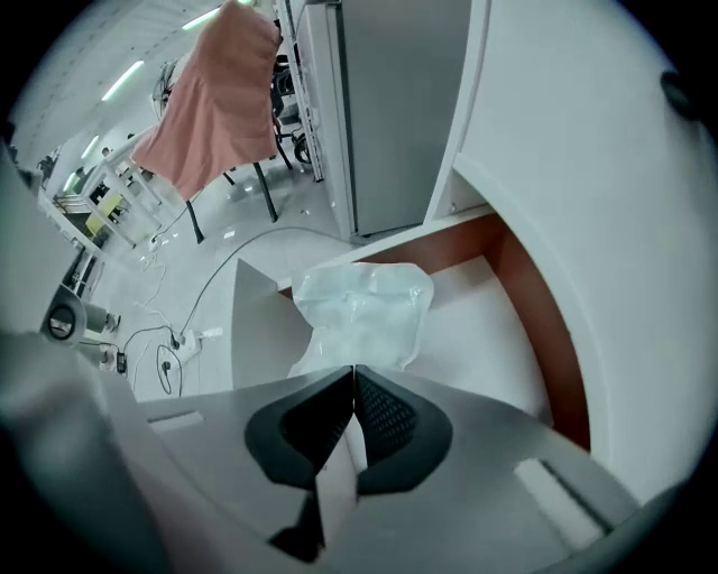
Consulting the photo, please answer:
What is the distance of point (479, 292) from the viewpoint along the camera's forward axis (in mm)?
222

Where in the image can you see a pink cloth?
[218, 96]

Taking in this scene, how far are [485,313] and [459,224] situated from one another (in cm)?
13.7

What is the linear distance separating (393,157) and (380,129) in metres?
0.090

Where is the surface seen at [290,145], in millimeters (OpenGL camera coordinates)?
(-728, 1381, -1318)

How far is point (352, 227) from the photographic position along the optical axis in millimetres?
597

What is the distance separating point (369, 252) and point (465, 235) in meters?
0.119

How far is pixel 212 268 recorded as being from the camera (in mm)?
650

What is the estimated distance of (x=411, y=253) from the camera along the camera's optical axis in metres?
0.185

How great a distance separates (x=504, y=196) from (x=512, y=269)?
161 mm

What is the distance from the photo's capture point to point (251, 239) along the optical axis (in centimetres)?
71.6

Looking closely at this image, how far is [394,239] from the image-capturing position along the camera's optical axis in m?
0.167

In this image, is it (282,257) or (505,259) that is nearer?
(505,259)

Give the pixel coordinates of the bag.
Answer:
(365,305)

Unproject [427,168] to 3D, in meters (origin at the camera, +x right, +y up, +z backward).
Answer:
(0.209, 0.370, -0.460)

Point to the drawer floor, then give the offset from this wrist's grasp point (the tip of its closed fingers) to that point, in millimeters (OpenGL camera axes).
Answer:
[484,336], offset (174, -21, -91)

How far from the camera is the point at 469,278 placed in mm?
233

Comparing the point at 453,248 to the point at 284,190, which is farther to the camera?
the point at 284,190

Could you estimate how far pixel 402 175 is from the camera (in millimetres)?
462

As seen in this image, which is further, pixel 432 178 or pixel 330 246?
pixel 330 246
